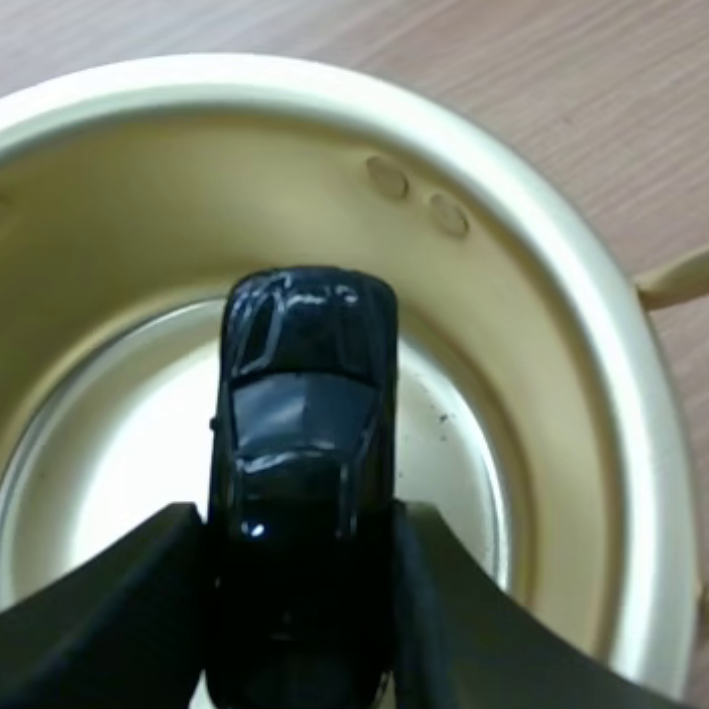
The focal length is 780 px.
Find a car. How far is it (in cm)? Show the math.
Pixel: (303, 500)
Edges: (210, 500), (391, 503)
Apparent size = sqrt((391 - 210)^2 + (503 - 500)^2) = 181 px
True size: about 2.6 cm
Distance from the camera = focal length * true size / apparent size = 780 * 2.6 / 181 = 11.2 cm
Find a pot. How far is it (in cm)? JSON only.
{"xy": [562, 357], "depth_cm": 12.7}
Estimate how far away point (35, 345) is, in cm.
17.3
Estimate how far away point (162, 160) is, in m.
0.152
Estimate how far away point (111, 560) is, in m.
0.094
